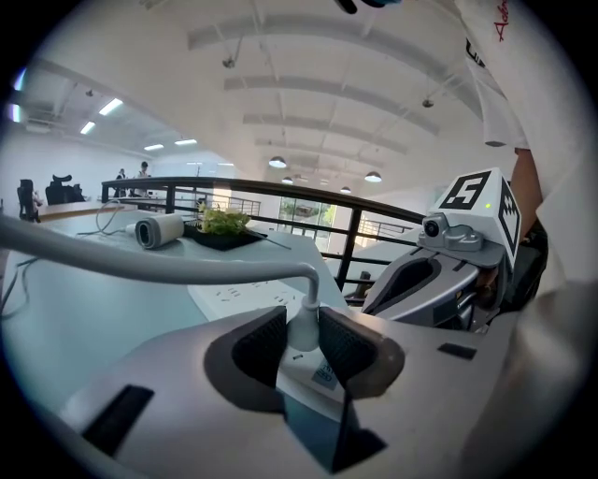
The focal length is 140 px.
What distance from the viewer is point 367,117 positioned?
9.614 feet

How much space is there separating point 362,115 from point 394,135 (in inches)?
49.92

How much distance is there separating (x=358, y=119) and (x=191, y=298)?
15.911ft

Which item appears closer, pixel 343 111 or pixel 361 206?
pixel 361 206

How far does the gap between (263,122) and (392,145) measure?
4.414 metres

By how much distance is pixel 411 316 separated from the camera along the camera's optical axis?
8.0cm

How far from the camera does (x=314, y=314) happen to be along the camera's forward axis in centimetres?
9.6

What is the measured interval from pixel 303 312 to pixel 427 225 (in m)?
0.150

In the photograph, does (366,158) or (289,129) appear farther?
(366,158)

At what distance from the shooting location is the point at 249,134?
4298 mm

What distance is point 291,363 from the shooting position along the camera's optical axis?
0.084 metres

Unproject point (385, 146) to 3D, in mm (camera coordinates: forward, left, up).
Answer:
(3975, -2932, 3194)

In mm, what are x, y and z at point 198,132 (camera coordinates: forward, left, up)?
(2247, 2238, 2314)

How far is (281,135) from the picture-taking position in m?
4.307

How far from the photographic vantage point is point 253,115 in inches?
136.00

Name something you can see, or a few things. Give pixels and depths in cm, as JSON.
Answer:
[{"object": "plug", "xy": [305, 326], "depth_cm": 9.3}]

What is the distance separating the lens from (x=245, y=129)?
4044mm

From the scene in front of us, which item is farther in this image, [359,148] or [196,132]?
[359,148]
